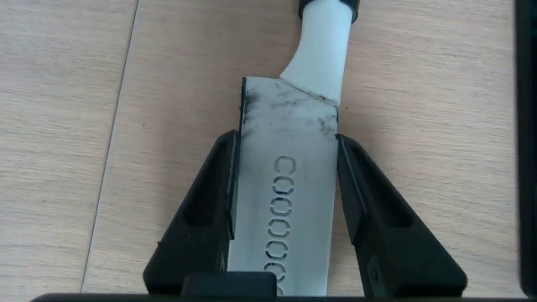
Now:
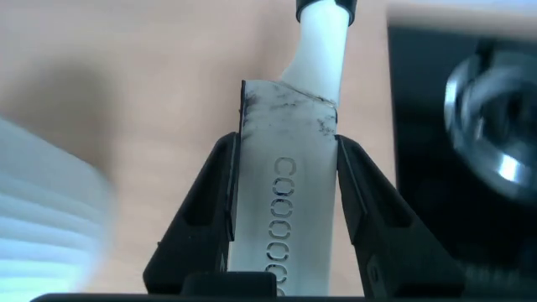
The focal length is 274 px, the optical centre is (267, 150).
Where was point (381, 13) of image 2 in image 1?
out of view
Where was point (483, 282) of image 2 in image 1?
out of view
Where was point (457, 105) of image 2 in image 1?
out of view
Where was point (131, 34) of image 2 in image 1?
out of view
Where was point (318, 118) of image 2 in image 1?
moved
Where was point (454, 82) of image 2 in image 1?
out of view
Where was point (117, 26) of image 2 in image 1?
out of view
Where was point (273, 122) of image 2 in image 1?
moved
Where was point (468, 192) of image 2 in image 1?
out of view
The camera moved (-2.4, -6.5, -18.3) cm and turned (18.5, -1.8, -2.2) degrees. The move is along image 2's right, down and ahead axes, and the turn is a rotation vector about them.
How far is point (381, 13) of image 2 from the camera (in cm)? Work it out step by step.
Match in image 1: out of view, so can't triangulate
Estimated depth: about 49.0 cm
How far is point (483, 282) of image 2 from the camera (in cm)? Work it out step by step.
Match in image 1: out of view, so can't triangulate
Estimated depth: about 30.9 cm
